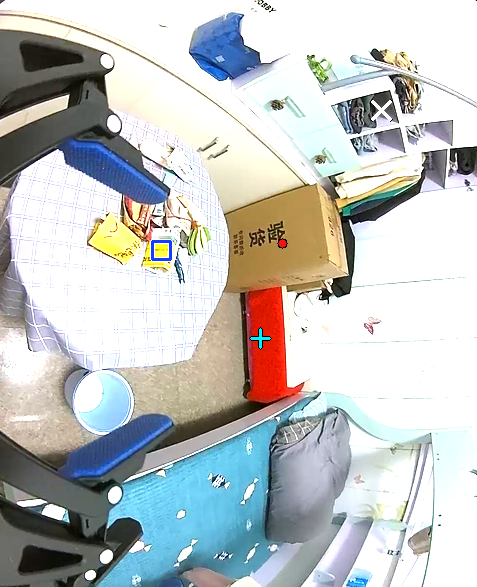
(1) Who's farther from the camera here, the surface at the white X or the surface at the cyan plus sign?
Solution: The surface at the cyan plus sign
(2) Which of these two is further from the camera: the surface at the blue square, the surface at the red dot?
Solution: The surface at the red dot
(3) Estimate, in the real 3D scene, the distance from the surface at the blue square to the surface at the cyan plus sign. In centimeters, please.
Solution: 132.0 cm
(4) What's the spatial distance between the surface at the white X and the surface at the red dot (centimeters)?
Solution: 88.2 cm
